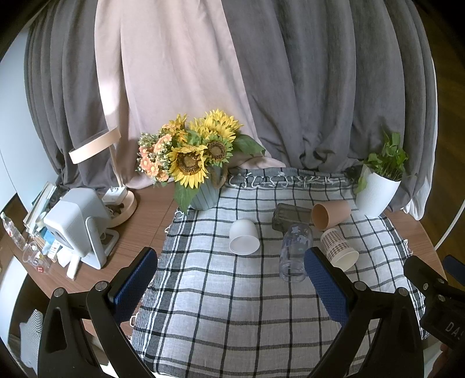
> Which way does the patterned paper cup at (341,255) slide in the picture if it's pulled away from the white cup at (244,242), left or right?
right
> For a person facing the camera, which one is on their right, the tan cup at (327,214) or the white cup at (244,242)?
the white cup
